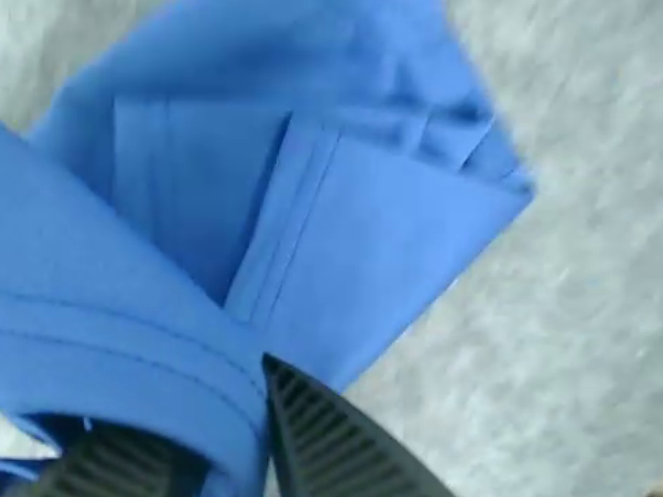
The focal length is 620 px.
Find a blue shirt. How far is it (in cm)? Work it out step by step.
Location: (285, 194)
Edges: (57, 95), (388, 344)
Span in pixels = sqrt((388 - 57)^2 + (344 - 95)^2) = 414 px
Actual span: about 13.5 cm
Depth = focal length * actual span / span in pixels = 620 * 13.5 / 414 = 20.2 cm
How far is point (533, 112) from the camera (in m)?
0.21
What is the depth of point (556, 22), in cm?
20.5
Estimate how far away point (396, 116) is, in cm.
19.4
